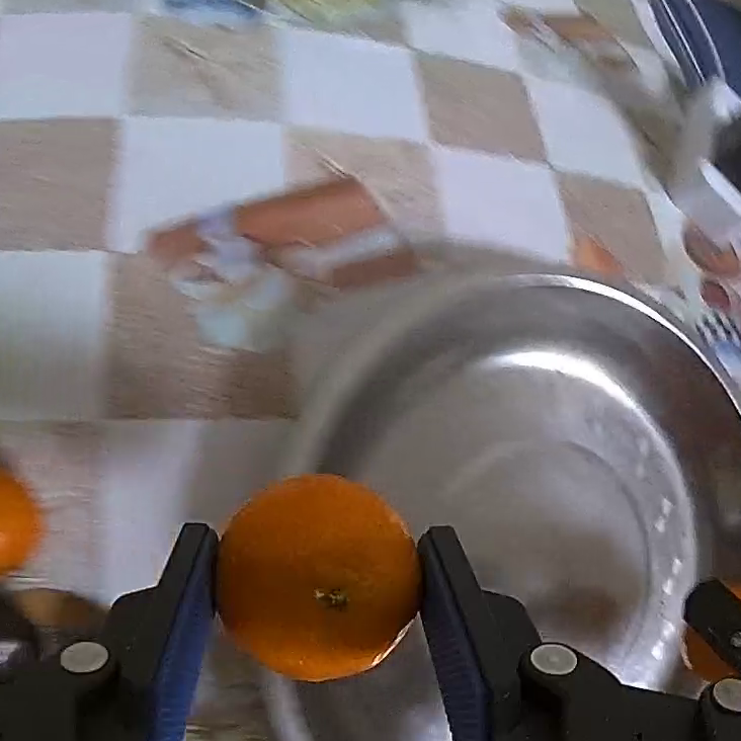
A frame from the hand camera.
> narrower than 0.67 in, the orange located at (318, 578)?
no
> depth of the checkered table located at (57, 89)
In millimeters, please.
226 mm
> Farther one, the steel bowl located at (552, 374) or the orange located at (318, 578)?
the steel bowl
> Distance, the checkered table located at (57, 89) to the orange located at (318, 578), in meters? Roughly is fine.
0.22 m
